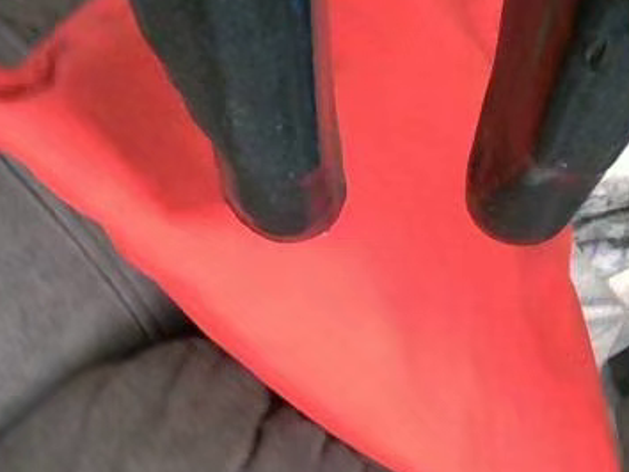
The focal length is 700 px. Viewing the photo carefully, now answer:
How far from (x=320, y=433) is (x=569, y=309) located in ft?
0.559

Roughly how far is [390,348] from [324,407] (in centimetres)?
2.9

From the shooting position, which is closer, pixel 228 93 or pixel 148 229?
pixel 228 93

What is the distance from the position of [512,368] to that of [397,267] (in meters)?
0.077

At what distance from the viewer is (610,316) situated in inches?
36.20

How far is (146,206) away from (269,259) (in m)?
0.036

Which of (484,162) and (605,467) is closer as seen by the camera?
(484,162)

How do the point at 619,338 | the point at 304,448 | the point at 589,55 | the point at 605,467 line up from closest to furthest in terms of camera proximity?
the point at 589,55, the point at 304,448, the point at 605,467, the point at 619,338

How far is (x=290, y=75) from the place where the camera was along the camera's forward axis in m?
0.065

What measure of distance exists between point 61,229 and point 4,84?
90 millimetres

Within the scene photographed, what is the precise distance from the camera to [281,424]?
9.71 inches

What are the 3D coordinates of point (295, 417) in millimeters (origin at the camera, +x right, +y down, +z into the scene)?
(-6, 64, 249)

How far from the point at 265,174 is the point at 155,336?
221 millimetres

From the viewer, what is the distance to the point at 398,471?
0.822ft

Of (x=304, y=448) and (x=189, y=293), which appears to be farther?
(x=304, y=448)

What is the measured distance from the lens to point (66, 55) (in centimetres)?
20.7

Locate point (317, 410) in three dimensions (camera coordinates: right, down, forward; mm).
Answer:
(1, 57, 230)

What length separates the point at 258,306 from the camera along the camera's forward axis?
202mm

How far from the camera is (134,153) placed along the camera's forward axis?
192mm

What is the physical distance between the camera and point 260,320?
205 millimetres

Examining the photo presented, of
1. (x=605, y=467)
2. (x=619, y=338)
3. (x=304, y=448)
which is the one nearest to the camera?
(x=304, y=448)

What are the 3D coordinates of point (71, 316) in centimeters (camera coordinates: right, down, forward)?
(-8.9, 3.0, 27.3)

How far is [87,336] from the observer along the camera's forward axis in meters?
0.277
